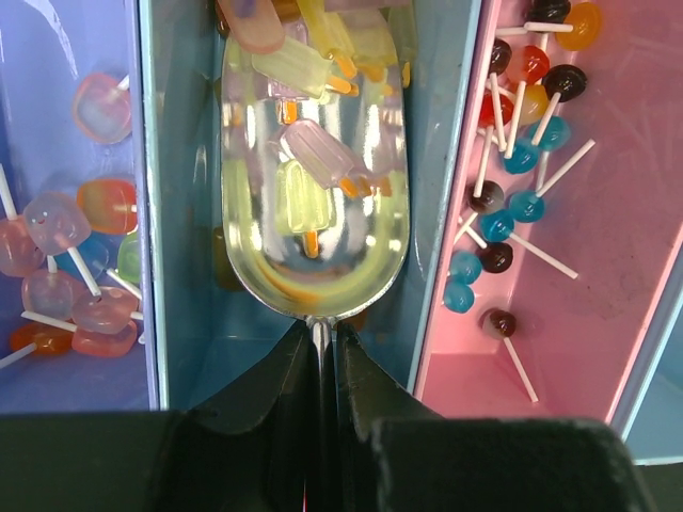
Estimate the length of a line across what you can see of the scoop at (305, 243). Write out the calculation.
Physical size ≈ 5.7 cm
Edges: (227, 248), (408, 237)
Size in pixels = sqrt((408 - 227)^2 + (248 - 237)^2) = 181 px
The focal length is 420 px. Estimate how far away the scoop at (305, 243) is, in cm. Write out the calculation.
Distance from the camera = focal length * physical size / size in pixels = 420 * 5.7 / 181 = 13.2 cm
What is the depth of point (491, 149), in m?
0.167
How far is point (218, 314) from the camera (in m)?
0.178
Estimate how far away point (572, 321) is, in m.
0.164
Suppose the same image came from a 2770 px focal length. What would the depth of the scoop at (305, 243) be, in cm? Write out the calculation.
Distance from the camera = focal length * physical size / size in pixels = 2770 * 5.7 / 181 = 87.2 cm
